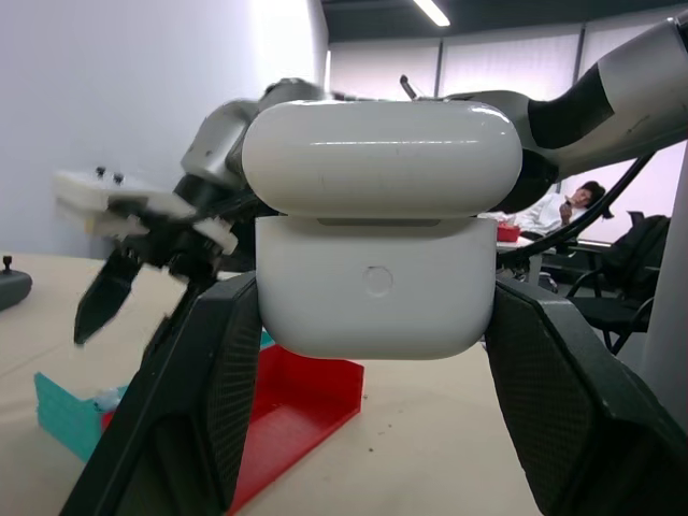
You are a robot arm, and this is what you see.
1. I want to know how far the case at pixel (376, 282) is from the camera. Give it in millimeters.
87 millimetres
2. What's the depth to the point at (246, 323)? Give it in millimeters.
81 millimetres
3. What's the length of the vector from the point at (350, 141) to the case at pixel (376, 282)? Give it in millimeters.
29 millimetres
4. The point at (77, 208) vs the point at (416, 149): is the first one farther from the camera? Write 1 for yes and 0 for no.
1
